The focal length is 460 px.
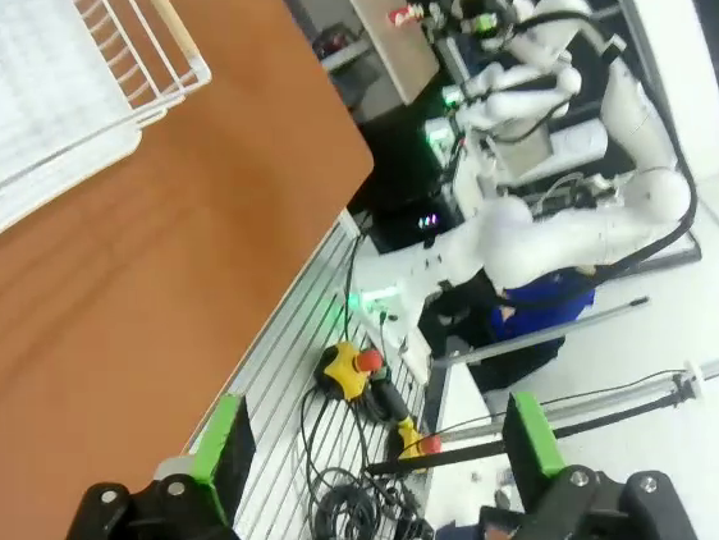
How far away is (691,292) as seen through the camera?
2.756m

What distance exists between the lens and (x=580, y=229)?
796mm

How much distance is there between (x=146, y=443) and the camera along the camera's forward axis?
0.385 metres

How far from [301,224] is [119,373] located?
1.334 feet

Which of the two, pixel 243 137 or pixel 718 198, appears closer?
pixel 243 137

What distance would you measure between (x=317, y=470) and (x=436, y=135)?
1.627 meters

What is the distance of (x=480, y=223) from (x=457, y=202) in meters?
1.256

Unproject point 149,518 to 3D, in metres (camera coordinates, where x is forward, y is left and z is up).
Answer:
(0.090, 0.050, -0.058)

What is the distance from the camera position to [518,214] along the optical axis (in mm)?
910

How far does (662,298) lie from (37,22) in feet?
11.969

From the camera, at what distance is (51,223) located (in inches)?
14.31

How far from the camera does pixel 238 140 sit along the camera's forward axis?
0.654 m

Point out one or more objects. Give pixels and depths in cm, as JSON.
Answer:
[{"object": "table", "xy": [92, 283], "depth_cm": 38.9}, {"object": "emergency-stop button", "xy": [349, 367], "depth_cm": 79.1}]

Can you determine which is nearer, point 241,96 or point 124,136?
point 124,136

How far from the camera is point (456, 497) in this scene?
3.393 ft

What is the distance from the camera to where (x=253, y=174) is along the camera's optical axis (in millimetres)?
661

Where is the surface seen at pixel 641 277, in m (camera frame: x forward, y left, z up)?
(3.218, -2.236, -0.049)
